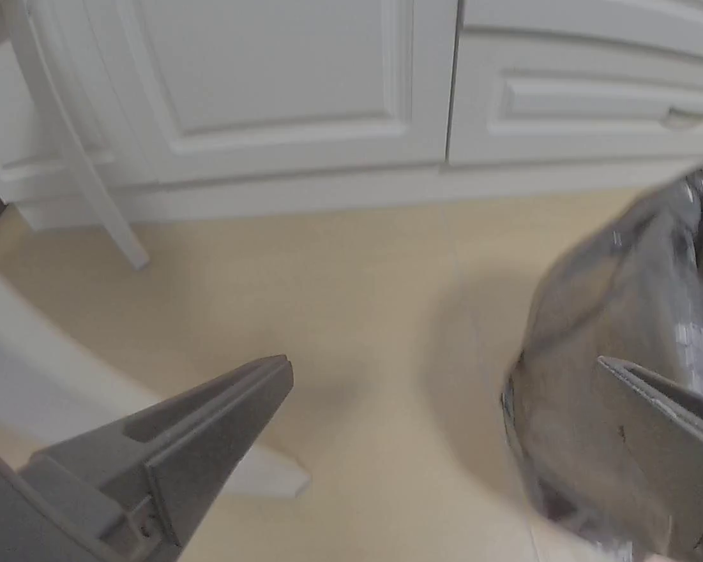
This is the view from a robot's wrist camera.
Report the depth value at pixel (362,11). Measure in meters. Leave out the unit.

0.251

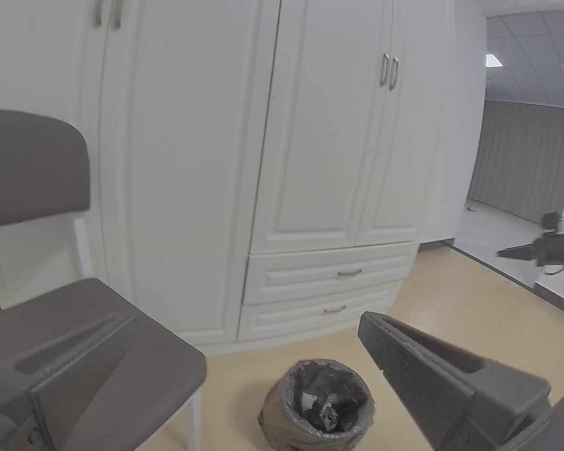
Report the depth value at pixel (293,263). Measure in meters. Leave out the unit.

0.782

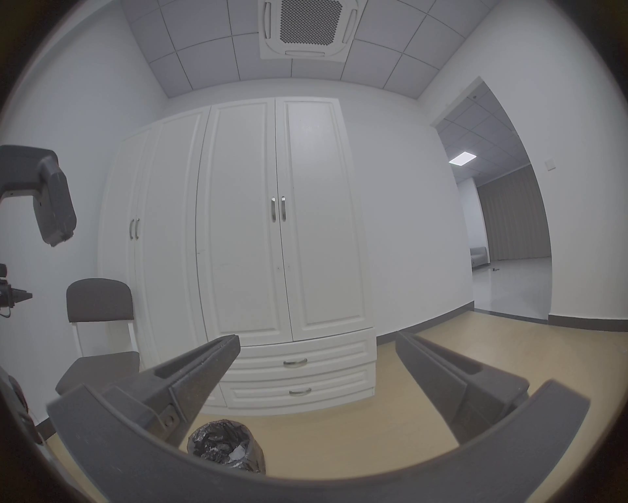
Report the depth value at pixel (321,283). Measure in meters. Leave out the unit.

0.748

